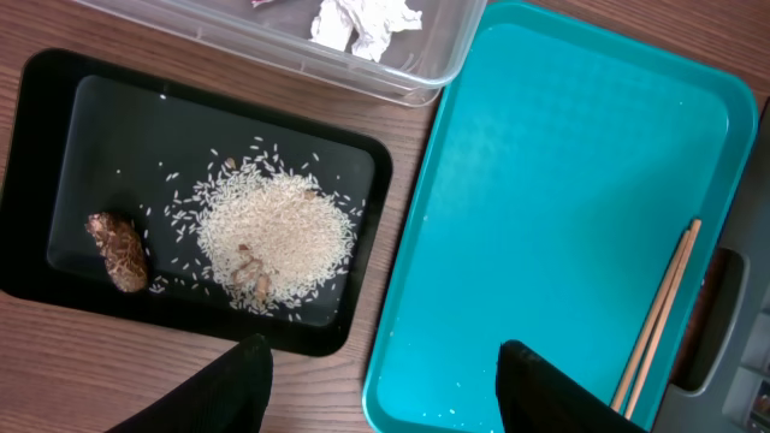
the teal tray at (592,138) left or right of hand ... right
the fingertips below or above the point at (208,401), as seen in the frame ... above
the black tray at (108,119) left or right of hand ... left
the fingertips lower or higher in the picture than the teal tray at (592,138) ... lower
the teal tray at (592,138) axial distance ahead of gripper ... 29.3 cm
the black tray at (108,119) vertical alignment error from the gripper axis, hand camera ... up 0.6 cm
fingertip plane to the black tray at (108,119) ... 24.5 cm
